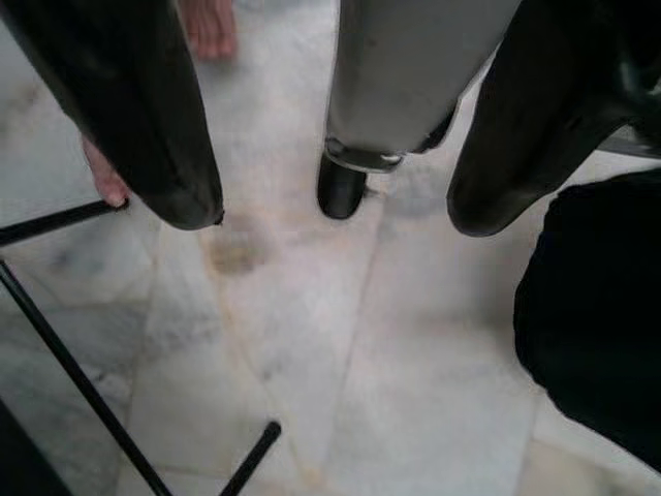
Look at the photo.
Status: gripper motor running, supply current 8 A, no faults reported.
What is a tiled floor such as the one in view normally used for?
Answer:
It normally provides a hard, durable surface for people to walk on.
What's the depth to the marble floor at pixel <311, 362> (centimetres)? Reply in plain English.
Answer:
The marble floor at pixel <311, 362> appears at a camera distance of 63.4 centimetres.
Give me the range from the camera to the surface at <490, 351>. (in centimetres) Reply in plain English.
Answer:
From the lens, the surface at <490, 351> is about 63.3 centimetres away.
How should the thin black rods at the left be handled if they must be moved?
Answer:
Grip firmly and move slowly.
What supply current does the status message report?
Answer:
The status message reports a supply current of 8 A.
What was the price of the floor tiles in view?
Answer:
The photo cannot show that.
If I drew a straight line from the surface at <442, 345> to the marble floor at pixel <311, 362>, how long would it be (centimetres)? Reply in plain English.
Answer:
Straight-line distance, the surface at <442, 345> to the marble floor at pixel <311, 362>: 19.9 centimetres.
depth from camera for the surface at <146, 381>
(in centimetres) Reply in plain English.
Answer:
The estimated depth of the surface at <146, 381> from the camera is 64.0 centimetres.
